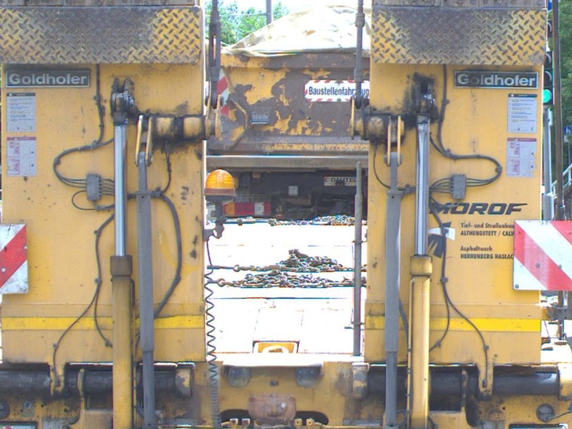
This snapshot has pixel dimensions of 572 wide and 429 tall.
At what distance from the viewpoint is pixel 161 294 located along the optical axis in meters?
8.31

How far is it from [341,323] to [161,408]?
1279 millimetres

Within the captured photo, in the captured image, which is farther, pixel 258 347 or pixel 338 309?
pixel 338 309

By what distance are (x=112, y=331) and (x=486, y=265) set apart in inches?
62.8

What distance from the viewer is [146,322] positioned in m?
8.38

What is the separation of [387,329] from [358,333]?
1.24ft

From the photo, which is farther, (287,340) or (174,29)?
(287,340)

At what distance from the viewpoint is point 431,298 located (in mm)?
8309

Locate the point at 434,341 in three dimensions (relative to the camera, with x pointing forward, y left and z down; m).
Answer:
(8.32, -0.60, 0.51)

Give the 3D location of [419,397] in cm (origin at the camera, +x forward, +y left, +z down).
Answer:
(835, -54, 74)

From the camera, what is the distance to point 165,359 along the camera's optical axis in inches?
329

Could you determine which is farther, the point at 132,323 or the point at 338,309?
the point at 338,309

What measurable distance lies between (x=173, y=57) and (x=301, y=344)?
1.48 metres

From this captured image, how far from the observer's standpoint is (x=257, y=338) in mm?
9060

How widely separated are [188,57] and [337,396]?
60.1 inches

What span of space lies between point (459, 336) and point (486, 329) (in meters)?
0.14

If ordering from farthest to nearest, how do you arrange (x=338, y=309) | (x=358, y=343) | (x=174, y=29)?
(x=338, y=309)
(x=358, y=343)
(x=174, y=29)

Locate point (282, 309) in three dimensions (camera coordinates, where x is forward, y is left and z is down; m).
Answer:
(9.78, 0.01, 0.45)

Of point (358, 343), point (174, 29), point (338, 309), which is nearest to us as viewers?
point (174, 29)

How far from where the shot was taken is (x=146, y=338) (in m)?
8.46

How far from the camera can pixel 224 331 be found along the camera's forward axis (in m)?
8.48

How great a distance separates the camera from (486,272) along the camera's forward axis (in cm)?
841

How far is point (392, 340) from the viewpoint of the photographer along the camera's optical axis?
8.44 m
